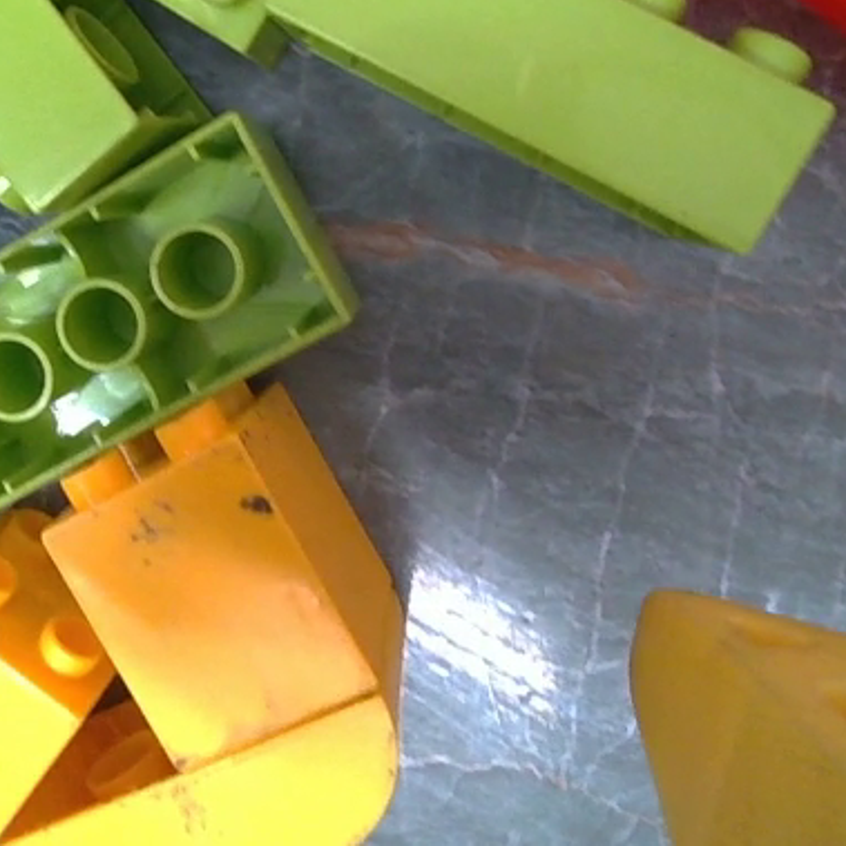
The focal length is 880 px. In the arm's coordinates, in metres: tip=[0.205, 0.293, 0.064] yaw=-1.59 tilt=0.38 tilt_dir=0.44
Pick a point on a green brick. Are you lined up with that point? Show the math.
Green brick: at (121, 324)
Where the gripper would land: (347, 538)
Error right in the image ≈ -0.035 m
Error up in the image ≈ 0.028 m
Image right, in the arm's axes = (cos(yaw), sin(yaw)) = (cos(-1.59), sin(-1.59)) = (-0.019, -1.000)
Image up, in the arm's axes = (-sin(yaw), cos(yaw)) = (1.000, -0.019)
Move = error right · image right + error up · image up = -0.035 · (-0.019, -1.000) + 0.028 · (1.000, -0.019) = (0.029, 0.034) m
Goal = tip + move = (0.205, 0.293) + (0.029, 0.034) = (0.234, 0.327) m
Length of the move = √(0.029² + 0.034²) = 0.045 m
Lined up (within 0.02 m)? 0.045 ≥ 0.02, so no
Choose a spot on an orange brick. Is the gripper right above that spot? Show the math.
Orange brick: at (226, 588)
Where the gripper would land: (347, 538)
Error right in the image ≈ -0.015 m
Error up in the image ≈ -0.004 m
Image right, in the arm's axes = (cos(yaw), sin(yaw)) = (cos(-1.59), sin(-1.59)) = (-0.019, -1.000)
Image up, in the arm's axes = (-sin(yaw), cos(yaw)) = (1.000, -0.019)
Move = error right · image right + error up · image up = -0.015 · (-0.019, -1.000) + (-0.004) · (1.000, -0.019) = (-0.004, 0.015) m
Goal = tip + move = (0.205, 0.293) + (-0.004, 0.015) = (0.201, 0.308) m
Length of the move = √((-0.004)² + 0.015²) = 0.016 m
Lined up (within 0.02 m)? 0.016 < 0.02, so yes
